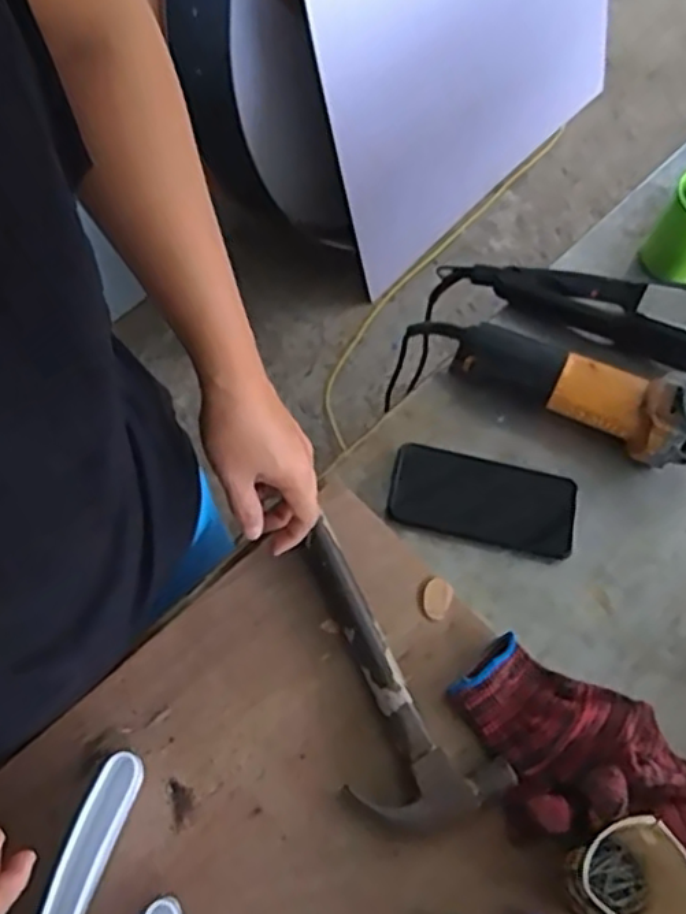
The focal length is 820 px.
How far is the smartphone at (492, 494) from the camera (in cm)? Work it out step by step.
Edges: (390, 480), (574, 522)
Actual span parallel to the image plane ≈ 17.3 cm
Apparent span = √((574 − 390)² + (522 − 480)²) = 189 px
Depth = focal length × actual span / apparent span = 820 × 17.3 / 189 = 75.1 cm
